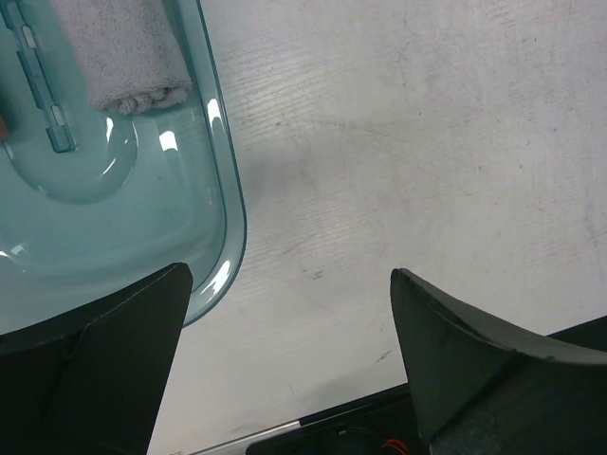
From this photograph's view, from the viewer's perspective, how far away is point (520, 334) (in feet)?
0.273

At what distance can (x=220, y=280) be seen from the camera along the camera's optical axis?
235 millimetres

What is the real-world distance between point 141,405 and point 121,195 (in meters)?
0.218

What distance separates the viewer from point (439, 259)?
1.084 ft

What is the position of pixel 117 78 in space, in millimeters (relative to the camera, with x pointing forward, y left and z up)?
(220, 110, 92)

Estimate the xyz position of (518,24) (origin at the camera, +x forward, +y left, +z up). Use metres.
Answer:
(0.286, -0.168, 0.161)

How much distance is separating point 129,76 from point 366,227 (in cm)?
20.5

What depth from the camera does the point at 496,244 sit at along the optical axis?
13.06 inches

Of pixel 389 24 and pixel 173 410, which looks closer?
pixel 389 24

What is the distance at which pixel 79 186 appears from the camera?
0.928ft

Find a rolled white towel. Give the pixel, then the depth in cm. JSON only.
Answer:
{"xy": [127, 57], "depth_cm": 22.0}

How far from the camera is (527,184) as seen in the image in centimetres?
32.0

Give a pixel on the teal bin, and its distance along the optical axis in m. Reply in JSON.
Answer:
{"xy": [232, 218], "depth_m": 0.225}

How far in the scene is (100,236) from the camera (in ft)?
0.967

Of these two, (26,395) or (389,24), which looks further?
(389,24)

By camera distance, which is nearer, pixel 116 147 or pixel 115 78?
pixel 115 78

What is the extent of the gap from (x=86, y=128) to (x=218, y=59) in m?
0.110

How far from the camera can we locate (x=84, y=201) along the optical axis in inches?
11.28

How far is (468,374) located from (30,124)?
0.318 meters
